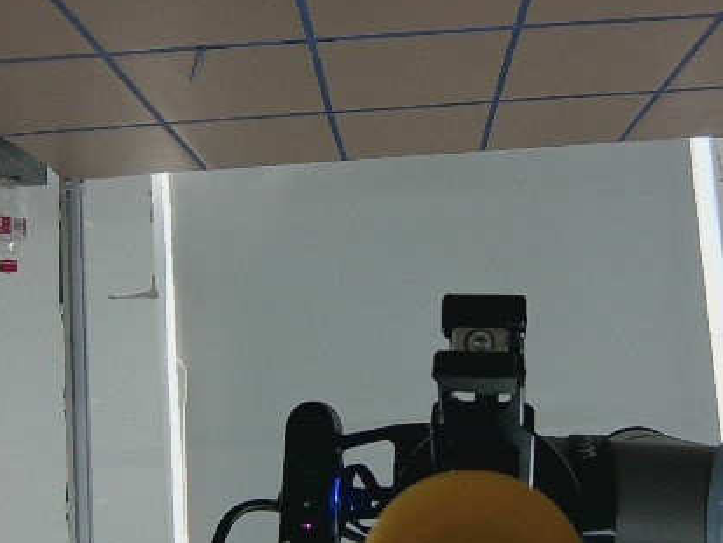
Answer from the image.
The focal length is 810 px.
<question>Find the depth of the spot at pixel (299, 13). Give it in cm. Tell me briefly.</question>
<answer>From the lens, the spot at pixel (299, 13) is about 88.3 cm away.</answer>
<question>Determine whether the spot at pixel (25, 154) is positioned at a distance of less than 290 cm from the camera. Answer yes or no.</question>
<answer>yes</answer>
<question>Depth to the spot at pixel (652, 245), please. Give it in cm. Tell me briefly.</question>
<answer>From the viewpoint of this photo, the spot at pixel (652, 245) is 225.7 cm away.</answer>
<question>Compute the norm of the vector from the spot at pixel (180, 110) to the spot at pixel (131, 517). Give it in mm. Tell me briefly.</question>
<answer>The spot at pixel (180, 110) and the spot at pixel (131, 517) are 1583 mm apart.</answer>
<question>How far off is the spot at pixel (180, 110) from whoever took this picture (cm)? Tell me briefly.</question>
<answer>The spot at pixel (180, 110) appears at a camera distance of 114.6 cm.</answer>
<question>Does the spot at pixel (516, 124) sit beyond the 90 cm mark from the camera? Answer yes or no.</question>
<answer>yes</answer>
